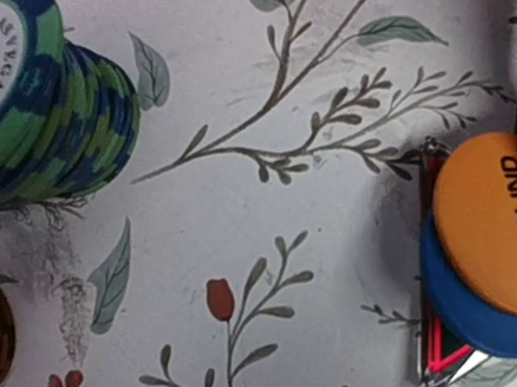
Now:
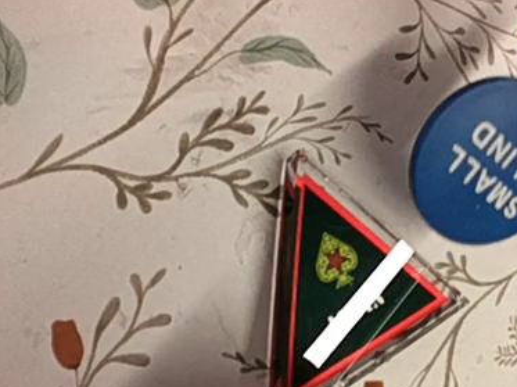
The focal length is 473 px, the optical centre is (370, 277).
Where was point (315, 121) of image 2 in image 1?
[437, 89]
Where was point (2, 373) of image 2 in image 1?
[162, 325]
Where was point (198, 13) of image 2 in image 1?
[314, 7]
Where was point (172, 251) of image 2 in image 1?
[312, 216]
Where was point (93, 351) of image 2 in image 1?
[243, 305]
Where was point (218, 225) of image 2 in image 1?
[353, 190]
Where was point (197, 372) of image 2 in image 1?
[338, 323]
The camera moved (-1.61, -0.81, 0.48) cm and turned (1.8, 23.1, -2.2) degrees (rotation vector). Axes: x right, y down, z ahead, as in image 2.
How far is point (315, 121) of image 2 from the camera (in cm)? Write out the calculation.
In image 1: (437, 89)
Lens distortion: too large to triangulate
Depth ≈ 12.4 cm
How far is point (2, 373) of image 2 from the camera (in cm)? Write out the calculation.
In image 1: (162, 325)
Lens distortion: too large to triangulate
Depth ≈ 8.1 cm
